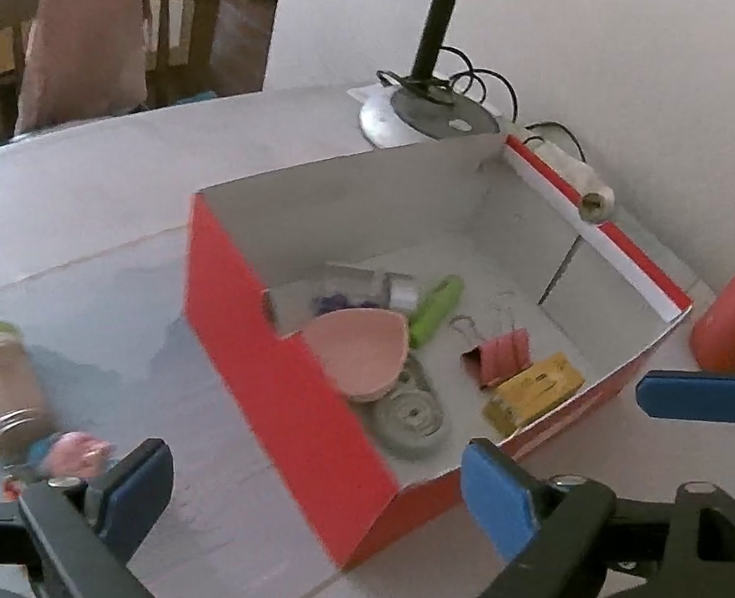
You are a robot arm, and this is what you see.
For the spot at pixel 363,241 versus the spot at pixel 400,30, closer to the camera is the spot at pixel 363,241.
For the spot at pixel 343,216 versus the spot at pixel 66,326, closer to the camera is the spot at pixel 66,326.
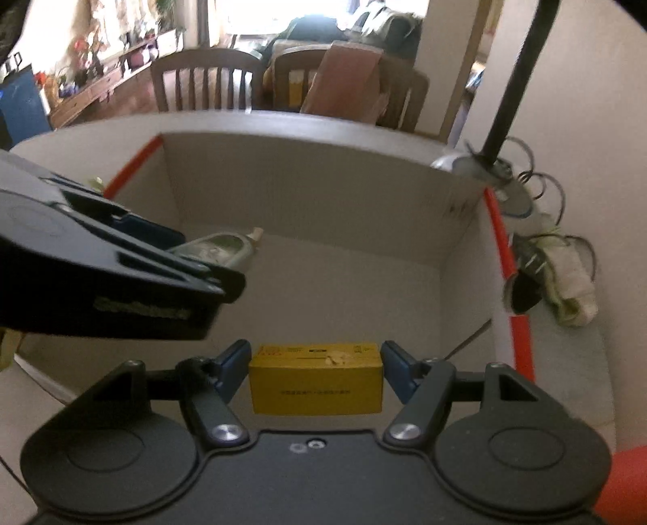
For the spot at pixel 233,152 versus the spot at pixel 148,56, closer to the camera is the spot at pixel 233,152.
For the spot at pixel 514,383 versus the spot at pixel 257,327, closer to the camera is the spot at pixel 514,383.
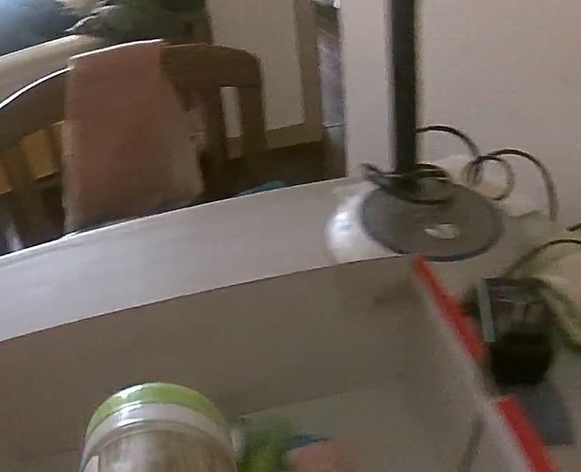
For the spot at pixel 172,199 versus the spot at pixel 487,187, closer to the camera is the spot at pixel 487,187.
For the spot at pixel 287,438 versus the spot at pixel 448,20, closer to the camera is the spot at pixel 287,438.
